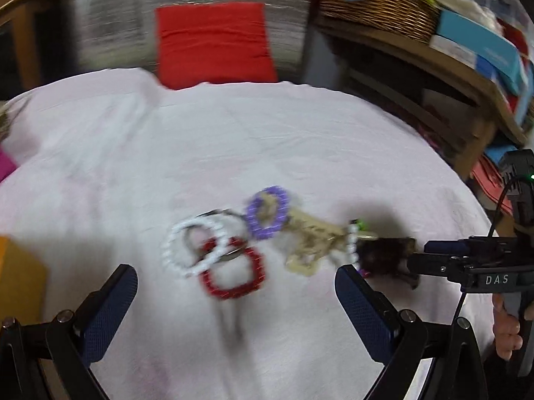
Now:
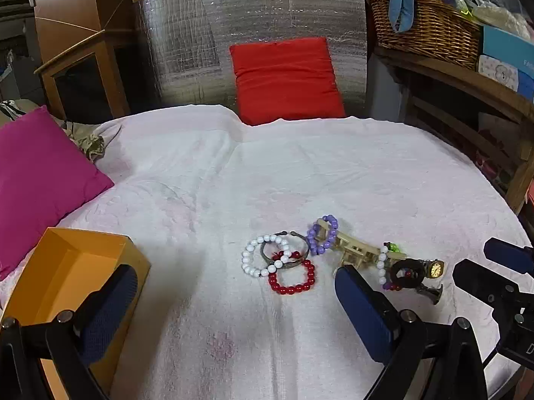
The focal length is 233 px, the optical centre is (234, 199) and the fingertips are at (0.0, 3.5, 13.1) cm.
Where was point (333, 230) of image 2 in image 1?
[283, 205]
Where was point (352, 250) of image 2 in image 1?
[310, 230]
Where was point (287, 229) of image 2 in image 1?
[220, 206]
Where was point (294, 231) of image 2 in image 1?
[229, 209]
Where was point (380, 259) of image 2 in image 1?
[350, 241]
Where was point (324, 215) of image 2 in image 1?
[266, 187]
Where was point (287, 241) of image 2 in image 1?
[221, 224]
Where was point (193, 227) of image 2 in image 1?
[99, 211]
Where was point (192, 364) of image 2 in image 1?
out of view
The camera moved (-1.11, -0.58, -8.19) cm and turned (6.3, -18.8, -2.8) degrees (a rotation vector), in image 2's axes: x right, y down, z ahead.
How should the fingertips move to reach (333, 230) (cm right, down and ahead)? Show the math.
In image 1: (283, 205)
Lens distortion: too large to triangulate
Estimated depth ≈ 26.6 cm
Right of the camera ≈ 12.1 cm
Down from the camera ≈ 3.7 cm
From the fingertips = (right, down, depth) - fingertips = (12.1, 3.7, 26.6) - (0.0, 3.5, 13.1) = (12.1, 0.2, 13.5) cm
Is that point where the fingertips would close? no
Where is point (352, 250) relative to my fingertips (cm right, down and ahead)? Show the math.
In image 1: (310, 230)
Lens distortion: too large to triangulate
Estimated depth ≈ 24.7 cm
Right of the camera ≈ 14.0 cm
Down from the camera ≈ 6.0 cm
From the fingertips = (right, down, depth) - fingertips = (14.0, 6.0, 24.7) - (0.0, 3.5, 13.1) = (14.0, 2.5, 11.6) cm
Is that point where the fingertips would close? no
